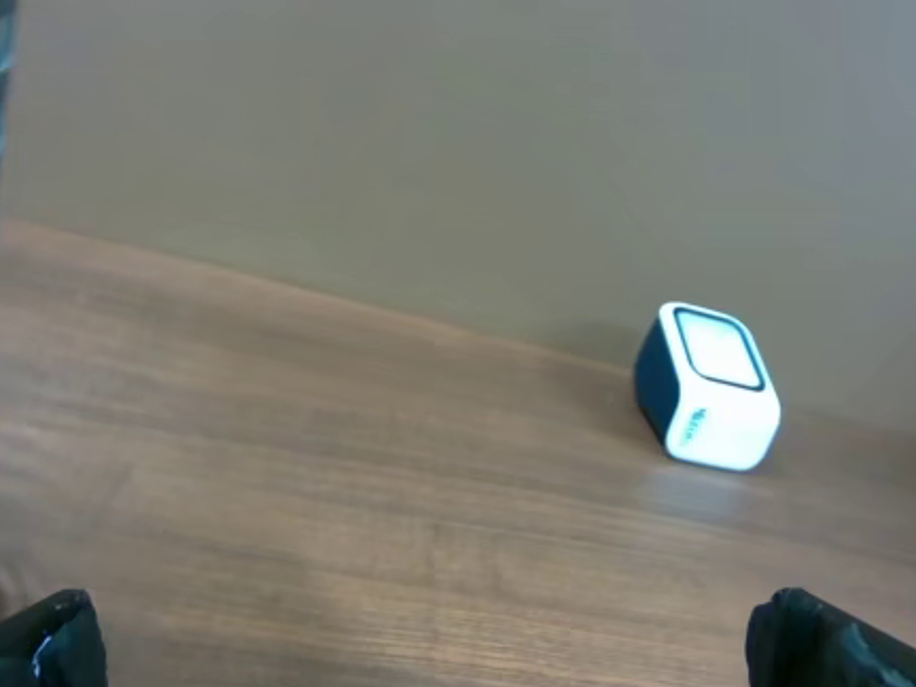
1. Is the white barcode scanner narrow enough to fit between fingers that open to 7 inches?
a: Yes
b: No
a: Yes
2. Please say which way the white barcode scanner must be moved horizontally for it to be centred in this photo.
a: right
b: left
b: left
